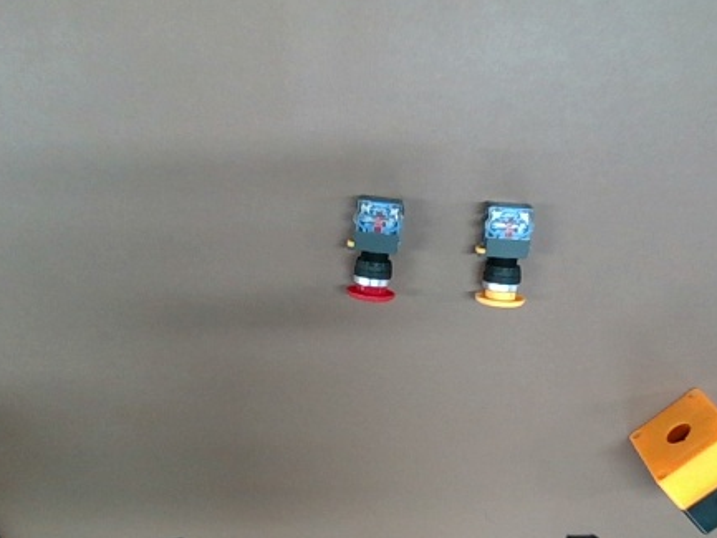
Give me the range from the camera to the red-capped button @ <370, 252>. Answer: It's about 48.9 cm away.
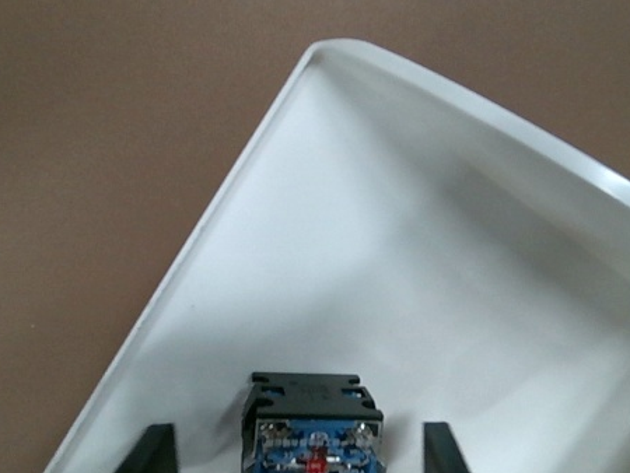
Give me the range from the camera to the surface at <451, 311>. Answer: It's about 17.2 cm away.
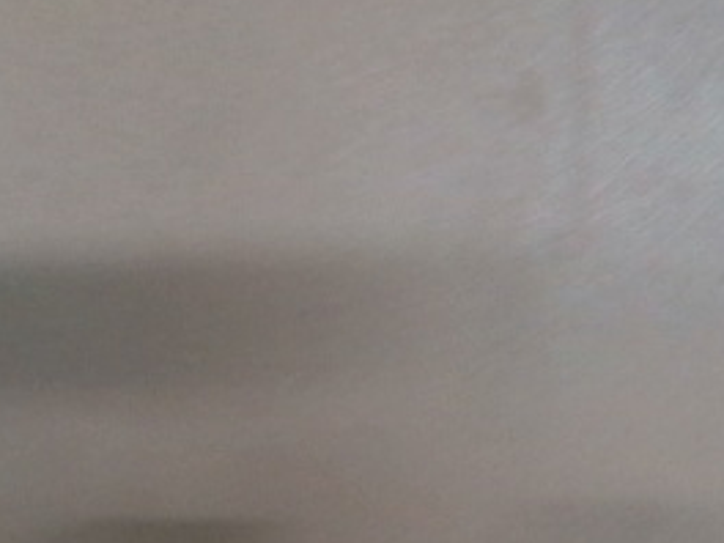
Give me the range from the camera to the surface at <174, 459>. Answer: It's about 22.5 cm away.
